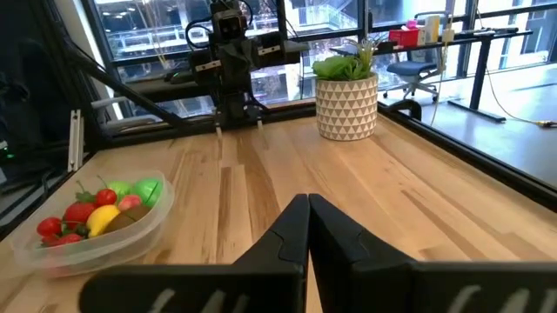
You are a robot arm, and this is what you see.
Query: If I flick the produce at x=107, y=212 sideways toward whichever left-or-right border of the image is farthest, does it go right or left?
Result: right
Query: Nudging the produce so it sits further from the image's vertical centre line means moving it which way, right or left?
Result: left
